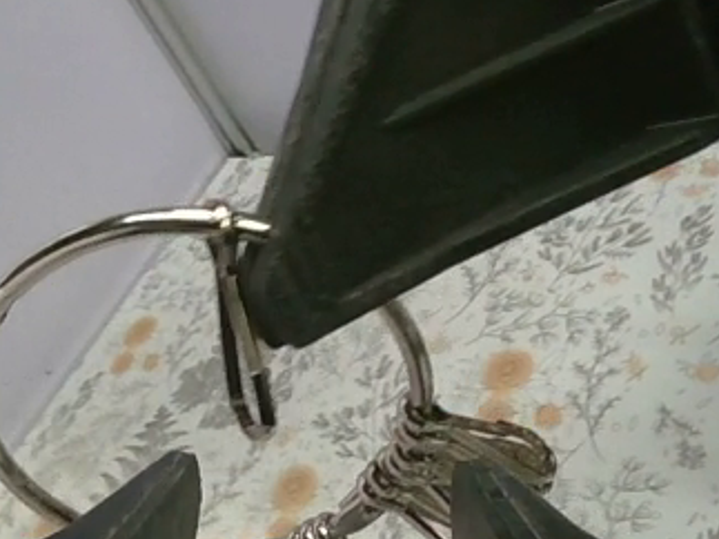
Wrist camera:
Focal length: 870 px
Give me the range from the camera to the spot at pixel (43, 141). Use inches. Roughly is fine. Tell me briefly.
Answer: Maybe 34 in.
9 in — is the spot at pixel (706, 63) closer than that to the camera? True or false?
Answer: true
Need depth of the spot at pixel (570, 74) from the camera. Use inches. Roughly is fine. Tell me briefly.
Answer: 6 in from the camera.
Let me know the depth of the spot at pixel (114, 159). Use inches. Roughly is fine. Tell me briefly.
Answer: Roughly 37 in from the viewpoint.
Of the spot at pixel (626, 422) and the spot at pixel (205, 79), is the latter farther from the camera? True or false?
Answer: true
Along the viewing direction, how far away is the spot at pixel (570, 286) in inches? Roughly is fine. Tell me briefly.
Answer: Around 26 in.
